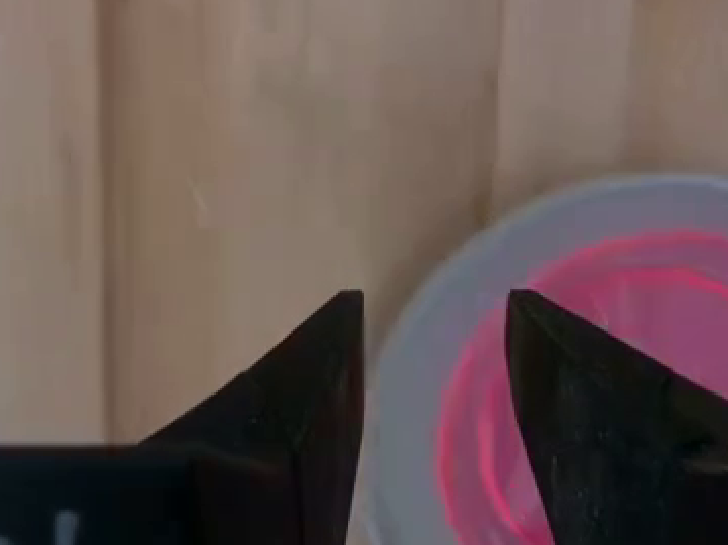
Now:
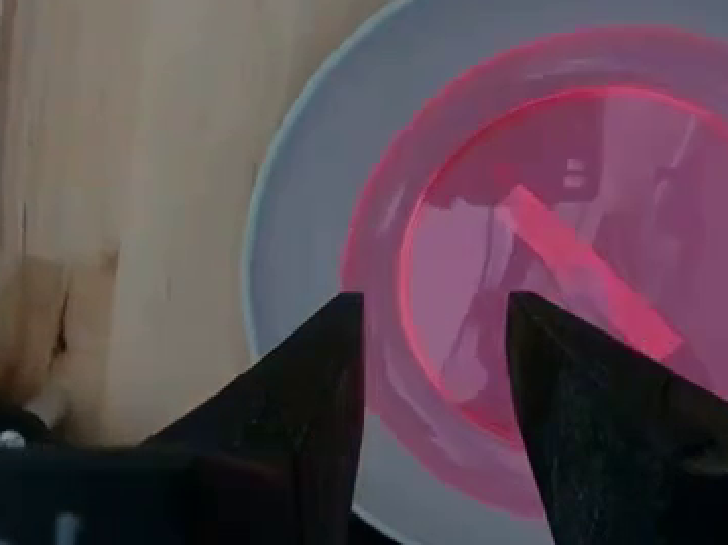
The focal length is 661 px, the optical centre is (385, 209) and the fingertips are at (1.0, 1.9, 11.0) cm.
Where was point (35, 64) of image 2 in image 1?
[137, 336]
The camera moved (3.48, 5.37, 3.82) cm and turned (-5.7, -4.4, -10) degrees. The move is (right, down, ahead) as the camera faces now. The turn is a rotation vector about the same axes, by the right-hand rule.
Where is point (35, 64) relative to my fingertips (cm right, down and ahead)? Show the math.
Match in image 1: (137, 336)
Lens distortion: small
With the camera's turn undone = (137, 336) rotated by (5.7, 4.4, 10) degrees = (184, 228)
Parallax in y = 228 - 64 = 164 px
Pixels from centre = 228 - 209 = 19 px
Depth = (focal length * move down - pixels from centre * move ahead) / parallax = (661 * 5.37 - 19 * 3.82) / 164 = (3549.57 - 72.58) / 164 = 3476.99 / 164 = 21.2 cm
Right of the camera = (x - centre x) * depth / focal length = (35 - 385) * 21.2 / 661 = -11.2 cm
Down from the camera = (y - centre y) * depth / focal length = (64 - 209) * 21.2 / 661 = -4.7 cm
From the fingertips = (right, down, depth) - fingertips = (-11.2, -4.7, 21.2) - (1.0, 1.9, 11.0) = (-12.2, -6.6, 10.2) cm
Between the fingers? no
